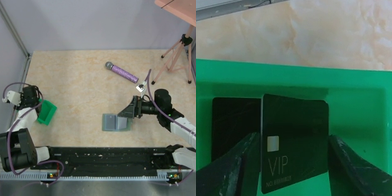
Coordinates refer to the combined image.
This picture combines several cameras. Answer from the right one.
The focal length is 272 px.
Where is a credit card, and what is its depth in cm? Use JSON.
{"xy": [295, 145], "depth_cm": 15.0}
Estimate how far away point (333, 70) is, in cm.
14.1
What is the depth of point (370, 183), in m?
0.083
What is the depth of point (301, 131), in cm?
15.4
